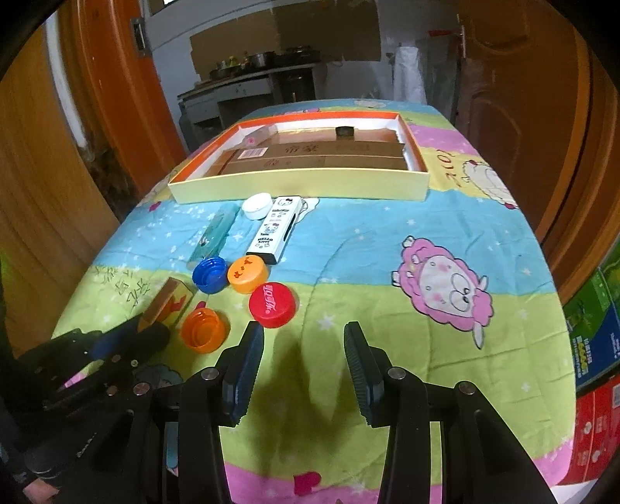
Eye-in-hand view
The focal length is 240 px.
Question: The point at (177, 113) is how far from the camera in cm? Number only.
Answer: 206.3

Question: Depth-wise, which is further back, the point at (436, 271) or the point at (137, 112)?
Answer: point at (137, 112)

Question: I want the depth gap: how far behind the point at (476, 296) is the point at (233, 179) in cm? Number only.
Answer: 9.5

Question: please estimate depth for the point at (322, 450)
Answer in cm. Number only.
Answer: 9.8

